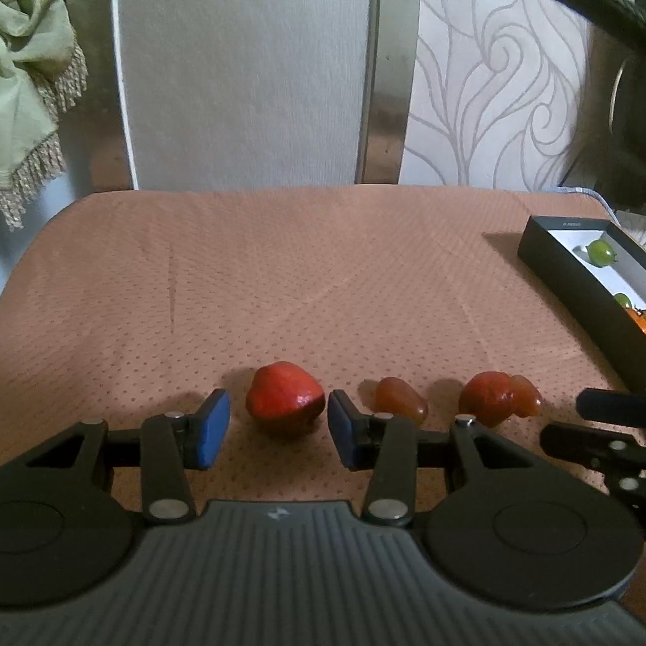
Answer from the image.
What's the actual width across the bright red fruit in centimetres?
3.3 centimeters.
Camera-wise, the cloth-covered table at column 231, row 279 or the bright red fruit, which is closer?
The bright red fruit.
